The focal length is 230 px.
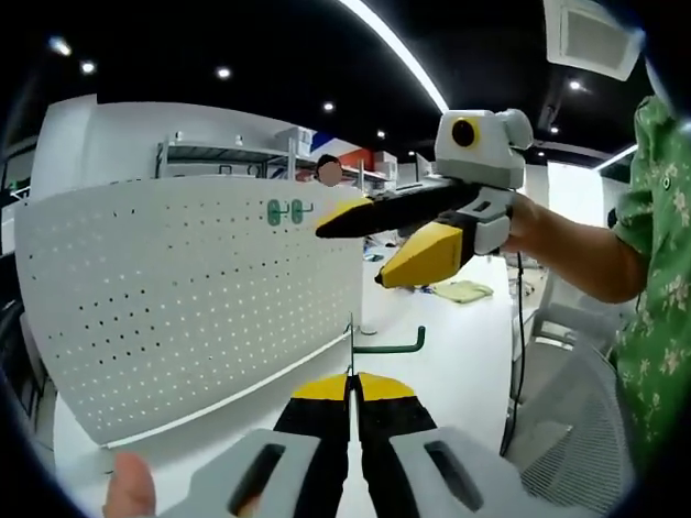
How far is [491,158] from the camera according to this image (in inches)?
5.45

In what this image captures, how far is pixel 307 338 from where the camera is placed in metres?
0.476

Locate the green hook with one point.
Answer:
(379, 350)

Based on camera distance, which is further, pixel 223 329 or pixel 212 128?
pixel 212 128

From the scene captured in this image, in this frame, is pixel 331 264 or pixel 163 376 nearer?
pixel 163 376

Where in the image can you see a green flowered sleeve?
[643,199]

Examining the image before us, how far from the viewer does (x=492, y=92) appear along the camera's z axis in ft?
7.137

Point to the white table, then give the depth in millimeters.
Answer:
[431, 381], 388 millimeters

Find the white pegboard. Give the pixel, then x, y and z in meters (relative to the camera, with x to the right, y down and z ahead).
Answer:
(189,293), at (-0.219, 0.046, 0.273)

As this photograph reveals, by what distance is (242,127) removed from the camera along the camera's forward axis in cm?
252.7

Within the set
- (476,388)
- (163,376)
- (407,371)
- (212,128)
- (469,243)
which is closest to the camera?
(469,243)

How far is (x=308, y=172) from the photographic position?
3.290 m

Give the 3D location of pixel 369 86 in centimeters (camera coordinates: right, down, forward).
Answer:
(31.9, -242.4, 259.6)

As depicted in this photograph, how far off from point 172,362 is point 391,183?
5040 millimetres

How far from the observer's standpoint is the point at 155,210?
221mm

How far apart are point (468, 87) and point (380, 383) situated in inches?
143.52

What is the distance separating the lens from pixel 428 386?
37.2 cm

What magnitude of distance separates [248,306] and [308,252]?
16.0 cm

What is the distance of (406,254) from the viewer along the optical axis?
0.379 ft

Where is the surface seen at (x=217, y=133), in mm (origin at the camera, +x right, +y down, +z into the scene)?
(-1591, -1564, 2265)

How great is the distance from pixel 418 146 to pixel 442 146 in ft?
18.567
